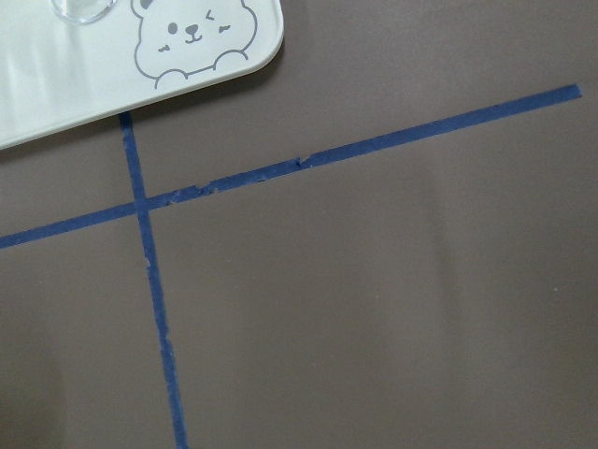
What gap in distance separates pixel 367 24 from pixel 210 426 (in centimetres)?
31.7

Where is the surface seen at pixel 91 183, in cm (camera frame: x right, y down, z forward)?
(-16.9, -3.2, 34.9)

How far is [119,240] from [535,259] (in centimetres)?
30.5

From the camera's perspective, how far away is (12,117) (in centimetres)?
36.3

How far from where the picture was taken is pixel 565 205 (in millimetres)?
285

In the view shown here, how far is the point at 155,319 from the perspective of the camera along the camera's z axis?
1.089 feet

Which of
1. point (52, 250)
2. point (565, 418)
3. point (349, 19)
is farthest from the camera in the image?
point (52, 250)

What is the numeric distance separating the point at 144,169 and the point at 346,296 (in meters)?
0.185

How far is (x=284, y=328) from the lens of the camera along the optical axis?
12.36 inches

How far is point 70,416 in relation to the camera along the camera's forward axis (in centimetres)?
33.9

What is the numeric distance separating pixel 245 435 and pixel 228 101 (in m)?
0.249

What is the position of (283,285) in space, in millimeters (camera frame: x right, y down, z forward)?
(-12, 46, 316)

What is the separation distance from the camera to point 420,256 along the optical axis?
300mm

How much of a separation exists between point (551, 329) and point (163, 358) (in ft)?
0.902

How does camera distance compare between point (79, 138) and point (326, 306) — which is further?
point (79, 138)

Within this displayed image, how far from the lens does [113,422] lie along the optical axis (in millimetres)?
332

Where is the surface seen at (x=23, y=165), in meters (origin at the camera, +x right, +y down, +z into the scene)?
(-0.232, -0.049, 0.362)

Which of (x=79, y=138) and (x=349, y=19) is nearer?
(x=349, y=19)

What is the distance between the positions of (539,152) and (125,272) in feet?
1.029

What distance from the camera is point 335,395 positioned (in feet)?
0.998

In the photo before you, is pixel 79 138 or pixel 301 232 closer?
pixel 301 232

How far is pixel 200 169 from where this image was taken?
13.11 inches

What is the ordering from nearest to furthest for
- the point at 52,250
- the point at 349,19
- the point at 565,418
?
1. the point at 565,418
2. the point at 349,19
3. the point at 52,250
